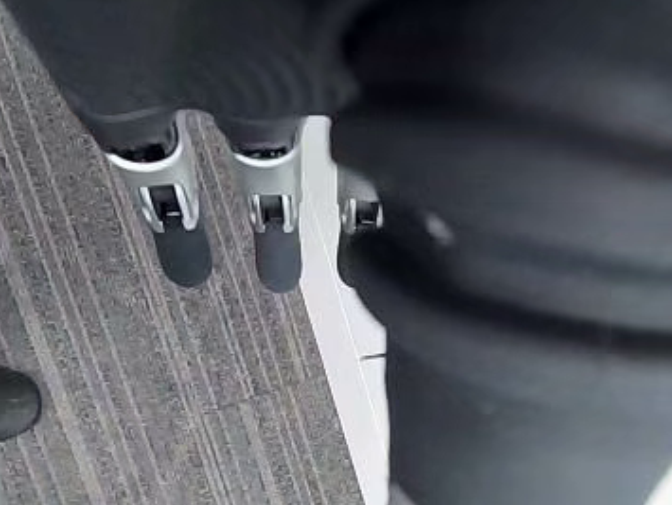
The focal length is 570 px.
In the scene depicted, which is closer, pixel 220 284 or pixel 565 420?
pixel 565 420

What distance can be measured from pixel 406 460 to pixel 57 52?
3.03 inches

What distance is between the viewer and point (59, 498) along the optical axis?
20.55 inches

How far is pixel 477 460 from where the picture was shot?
0.198 feet

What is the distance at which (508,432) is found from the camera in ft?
0.193

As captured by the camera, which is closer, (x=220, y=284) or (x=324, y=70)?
(x=324, y=70)

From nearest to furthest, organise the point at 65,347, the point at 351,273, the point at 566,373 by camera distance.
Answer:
the point at 566,373, the point at 351,273, the point at 65,347

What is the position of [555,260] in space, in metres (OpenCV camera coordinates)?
(0.022, 0.001, 0.056)

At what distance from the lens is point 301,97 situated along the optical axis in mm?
89

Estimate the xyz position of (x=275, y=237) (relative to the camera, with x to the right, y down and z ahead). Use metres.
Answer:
(-0.019, -0.004, 0.191)

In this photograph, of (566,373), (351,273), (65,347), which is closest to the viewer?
(566,373)

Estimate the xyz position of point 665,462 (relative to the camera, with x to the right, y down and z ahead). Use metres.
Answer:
(0.040, 0.025, 0.063)

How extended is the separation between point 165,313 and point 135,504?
18.9 cm

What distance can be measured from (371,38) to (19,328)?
55.9 centimetres

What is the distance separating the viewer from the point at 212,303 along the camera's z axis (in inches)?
24.16

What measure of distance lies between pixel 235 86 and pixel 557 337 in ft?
0.199

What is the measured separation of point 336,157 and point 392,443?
0.037m

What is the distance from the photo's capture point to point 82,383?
0.548m

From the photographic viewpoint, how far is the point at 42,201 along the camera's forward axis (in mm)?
567

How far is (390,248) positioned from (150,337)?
0.554 m

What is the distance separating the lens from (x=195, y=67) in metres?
0.089

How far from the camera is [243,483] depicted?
59.0cm

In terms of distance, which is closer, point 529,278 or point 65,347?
point 529,278
